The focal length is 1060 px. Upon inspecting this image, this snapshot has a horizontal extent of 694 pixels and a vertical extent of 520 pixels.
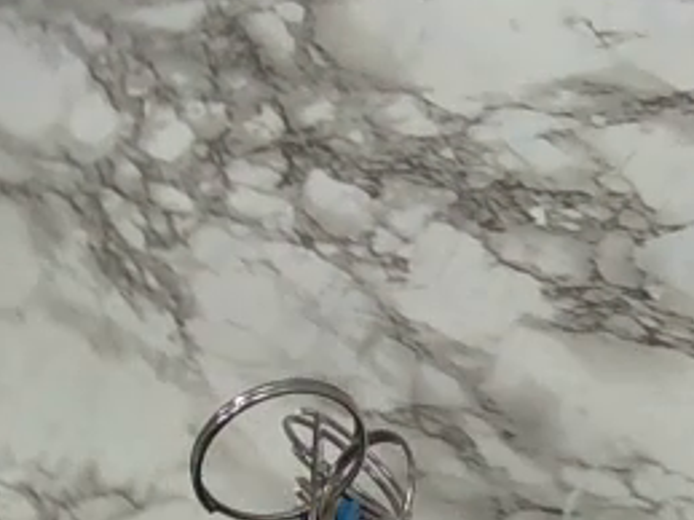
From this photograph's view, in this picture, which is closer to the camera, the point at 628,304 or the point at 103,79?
the point at 628,304

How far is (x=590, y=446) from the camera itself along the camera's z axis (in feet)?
1.173

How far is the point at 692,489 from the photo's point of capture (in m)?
0.341

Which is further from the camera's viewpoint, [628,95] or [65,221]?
[65,221]

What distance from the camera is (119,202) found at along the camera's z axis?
473 mm

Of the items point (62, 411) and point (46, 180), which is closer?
point (62, 411)

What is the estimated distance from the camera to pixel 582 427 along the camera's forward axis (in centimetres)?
36.2

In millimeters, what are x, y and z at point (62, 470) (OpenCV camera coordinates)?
(-112, 83, 414)

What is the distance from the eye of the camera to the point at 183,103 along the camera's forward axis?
19.32 inches

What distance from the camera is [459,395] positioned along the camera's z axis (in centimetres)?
38.2

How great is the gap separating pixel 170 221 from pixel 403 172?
102 millimetres

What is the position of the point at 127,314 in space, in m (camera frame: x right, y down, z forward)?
(-0.091, 0.023, 0.441)

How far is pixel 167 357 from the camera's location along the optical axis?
426mm

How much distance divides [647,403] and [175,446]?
0.582ft

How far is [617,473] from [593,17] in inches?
7.77

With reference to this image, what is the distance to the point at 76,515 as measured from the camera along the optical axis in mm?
402

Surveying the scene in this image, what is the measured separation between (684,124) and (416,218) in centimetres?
10.9

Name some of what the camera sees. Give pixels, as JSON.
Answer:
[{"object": "keyring", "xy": [288, 457]}]
